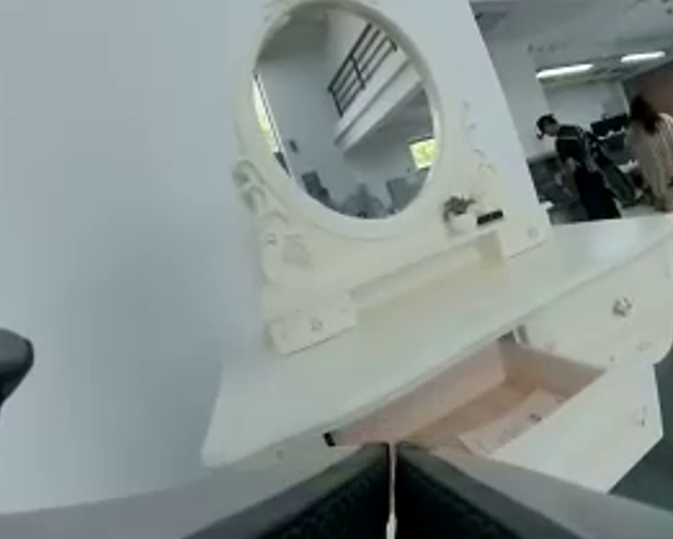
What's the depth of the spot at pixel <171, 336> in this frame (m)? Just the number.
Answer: 0.880
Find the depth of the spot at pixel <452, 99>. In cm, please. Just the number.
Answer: 93.6
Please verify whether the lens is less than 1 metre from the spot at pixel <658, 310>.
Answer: yes
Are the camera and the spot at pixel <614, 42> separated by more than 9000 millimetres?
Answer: no
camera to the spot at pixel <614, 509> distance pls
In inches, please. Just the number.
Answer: 2.3
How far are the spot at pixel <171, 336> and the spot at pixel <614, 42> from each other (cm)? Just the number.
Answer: 613.7
